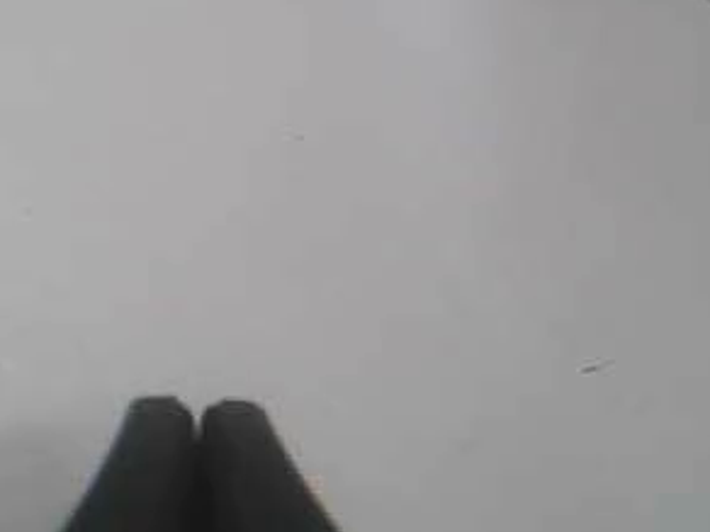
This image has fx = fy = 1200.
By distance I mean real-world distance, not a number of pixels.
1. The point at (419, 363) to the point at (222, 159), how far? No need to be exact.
About 13 cm.
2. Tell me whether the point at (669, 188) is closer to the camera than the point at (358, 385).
Nope.
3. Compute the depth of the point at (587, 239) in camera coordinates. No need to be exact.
It's 39 cm away.
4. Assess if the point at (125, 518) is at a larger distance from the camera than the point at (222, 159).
Nope.
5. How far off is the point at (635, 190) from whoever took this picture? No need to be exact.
Close to 40 cm.
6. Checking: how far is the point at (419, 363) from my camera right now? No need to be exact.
Its depth is about 35 cm.
